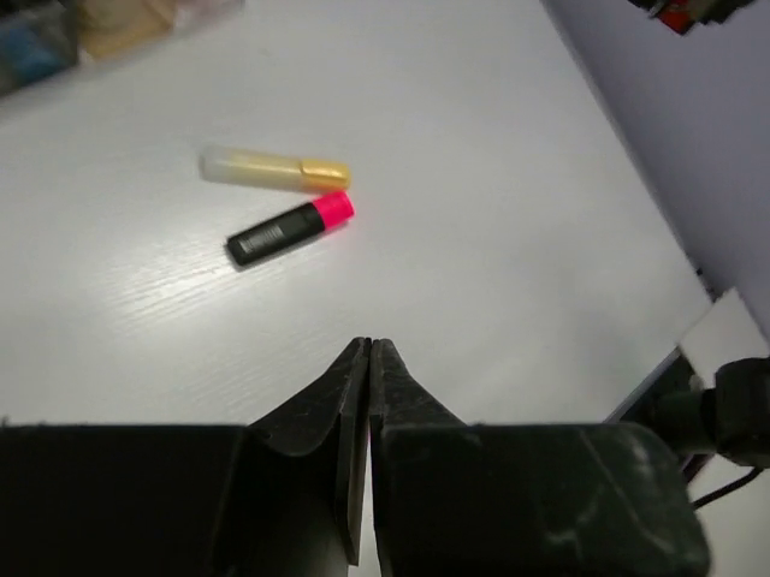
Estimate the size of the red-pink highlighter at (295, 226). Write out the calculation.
Real span ≈ 10.5 cm
Edges: (231, 255), (350, 202)
Span in the image = √((350 − 231)² + (255 − 202)²) = 130 px
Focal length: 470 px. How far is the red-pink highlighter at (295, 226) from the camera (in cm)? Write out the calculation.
Distance = focal length × real span / span in the image = 470 × 10.5 / 130 = 38.0 cm
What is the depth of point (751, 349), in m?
0.640
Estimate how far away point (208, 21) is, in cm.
39.3
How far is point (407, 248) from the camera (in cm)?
42.0
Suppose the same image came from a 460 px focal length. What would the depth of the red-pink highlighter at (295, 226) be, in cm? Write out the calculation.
Distance = focal length × real span / span in the image = 460 × 10.5 / 130 = 37.2 cm
